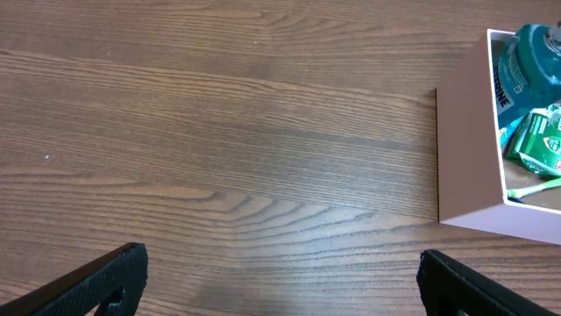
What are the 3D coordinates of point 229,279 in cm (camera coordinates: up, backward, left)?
(-12.5, -29.5, 5.5)

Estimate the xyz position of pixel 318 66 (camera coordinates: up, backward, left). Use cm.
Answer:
(12.9, -39.5, -5.1)

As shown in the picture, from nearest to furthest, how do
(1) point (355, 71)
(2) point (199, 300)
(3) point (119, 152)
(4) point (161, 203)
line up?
(2) point (199, 300), (4) point (161, 203), (3) point (119, 152), (1) point (355, 71)

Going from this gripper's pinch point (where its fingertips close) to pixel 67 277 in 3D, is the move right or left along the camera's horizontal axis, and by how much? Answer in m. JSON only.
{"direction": "left", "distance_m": 0.050}

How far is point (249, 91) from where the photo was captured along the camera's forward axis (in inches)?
14.91

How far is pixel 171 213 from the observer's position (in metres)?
0.32

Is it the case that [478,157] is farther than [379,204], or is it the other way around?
[379,204]

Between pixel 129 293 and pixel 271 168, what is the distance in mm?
259

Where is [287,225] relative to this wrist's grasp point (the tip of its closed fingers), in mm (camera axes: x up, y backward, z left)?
(-40, -221, -8)

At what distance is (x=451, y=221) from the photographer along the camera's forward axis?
305 millimetres

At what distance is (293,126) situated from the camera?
0.36 metres

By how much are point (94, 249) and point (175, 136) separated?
0.499ft

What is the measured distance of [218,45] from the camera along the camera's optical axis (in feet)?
1.33

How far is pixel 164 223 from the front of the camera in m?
0.32

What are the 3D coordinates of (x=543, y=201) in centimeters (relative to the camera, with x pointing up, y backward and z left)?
(-4.9, -32.8, -30.5)

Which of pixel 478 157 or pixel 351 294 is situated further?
pixel 351 294

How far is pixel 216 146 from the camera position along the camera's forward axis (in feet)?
1.15

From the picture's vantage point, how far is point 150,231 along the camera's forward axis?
31.1 centimetres

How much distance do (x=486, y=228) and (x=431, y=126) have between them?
134mm

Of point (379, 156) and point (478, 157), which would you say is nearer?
point (478, 157)

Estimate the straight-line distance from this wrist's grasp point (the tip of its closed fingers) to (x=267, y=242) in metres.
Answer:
0.22

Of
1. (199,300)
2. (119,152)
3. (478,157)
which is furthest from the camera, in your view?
(119,152)

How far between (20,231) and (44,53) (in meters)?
0.25

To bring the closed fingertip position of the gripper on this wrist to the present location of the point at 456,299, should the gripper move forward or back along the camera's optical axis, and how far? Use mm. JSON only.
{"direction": "back", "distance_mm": 20}

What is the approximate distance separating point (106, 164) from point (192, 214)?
0.409 feet

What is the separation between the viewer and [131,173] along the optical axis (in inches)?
13.19

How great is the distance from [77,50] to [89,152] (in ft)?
0.54
